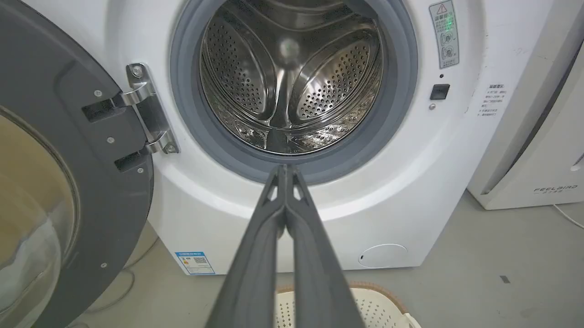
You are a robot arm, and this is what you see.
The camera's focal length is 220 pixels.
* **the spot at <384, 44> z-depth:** 0.312 metres
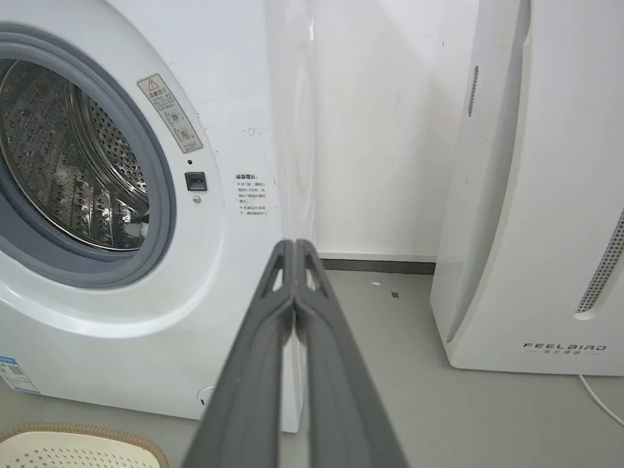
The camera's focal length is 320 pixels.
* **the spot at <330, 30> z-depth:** 0.703 metres
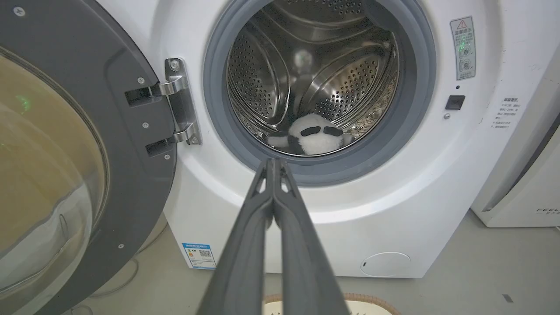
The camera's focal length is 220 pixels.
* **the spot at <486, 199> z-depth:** 0.663 metres
